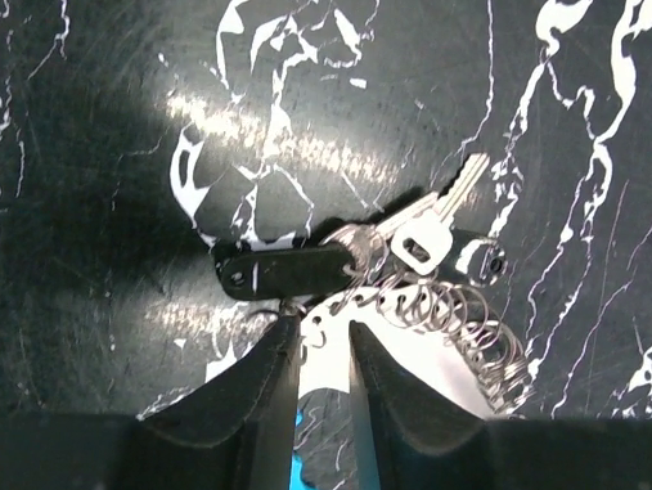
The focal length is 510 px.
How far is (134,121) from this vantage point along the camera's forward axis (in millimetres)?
152

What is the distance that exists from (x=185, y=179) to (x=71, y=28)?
2.00 inches

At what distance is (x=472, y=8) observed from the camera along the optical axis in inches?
7.11

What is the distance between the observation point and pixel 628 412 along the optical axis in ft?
0.96

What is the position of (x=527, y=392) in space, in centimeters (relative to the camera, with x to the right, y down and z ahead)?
(10.4, 7.6, 25.4)

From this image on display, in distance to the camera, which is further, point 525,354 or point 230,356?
point 525,354

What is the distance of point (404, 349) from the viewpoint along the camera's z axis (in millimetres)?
214

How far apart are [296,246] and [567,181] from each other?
12.6cm

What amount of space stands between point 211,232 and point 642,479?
0.500 feet

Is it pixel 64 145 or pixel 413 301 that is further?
pixel 413 301

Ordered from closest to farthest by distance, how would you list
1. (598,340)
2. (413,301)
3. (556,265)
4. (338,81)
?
(338,81) → (413,301) → (556,265) → (598,340)

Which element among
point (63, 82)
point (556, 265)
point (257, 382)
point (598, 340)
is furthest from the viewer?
point (598, 340)

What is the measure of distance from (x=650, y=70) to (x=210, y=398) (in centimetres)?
23.2

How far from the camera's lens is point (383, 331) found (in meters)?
0.21

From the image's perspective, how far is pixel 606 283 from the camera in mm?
250

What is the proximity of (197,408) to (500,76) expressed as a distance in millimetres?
168

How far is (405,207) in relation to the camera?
0.19 meters

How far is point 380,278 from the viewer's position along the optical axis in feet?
0.65

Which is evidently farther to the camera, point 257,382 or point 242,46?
point 242,46

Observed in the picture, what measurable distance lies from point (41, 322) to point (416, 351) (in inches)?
5.64

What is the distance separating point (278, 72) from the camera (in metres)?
0.16

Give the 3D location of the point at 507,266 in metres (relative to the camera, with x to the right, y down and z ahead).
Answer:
(0.080, 0.010, 0.223)

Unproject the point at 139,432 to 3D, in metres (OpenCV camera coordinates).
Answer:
(-0.015, 0.015, 0.039)
